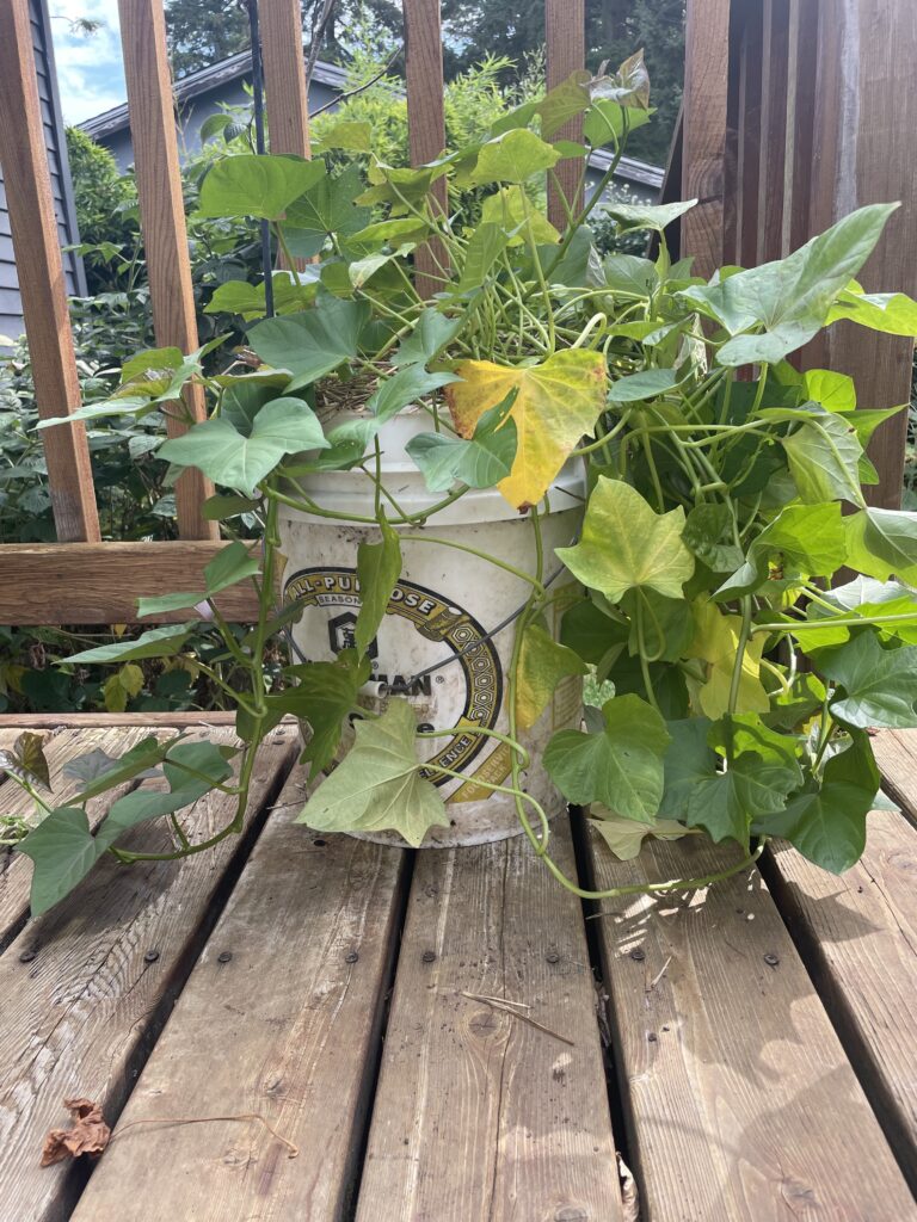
Q1. I'd like the distance from the camera to the yellow leaf located at (533,412).
A1. 104.8 centimeters

Q2. Tell me which of the heart-shaped green leaf located at (251,449) and the printed label on bucket located at (420,655) sits nearer to the lens.
A2. The heart-shaped green leaf

Q3. I need to know if the white plastic bucket located at (438,621) is closer than 60 centimeters to the camera. (yes/no)
A3. No

Q4. how far is it the heart-shaped green leaf located at (251,449) to the yellow leaf located at (533,412)
A4. 23.2 centimeters

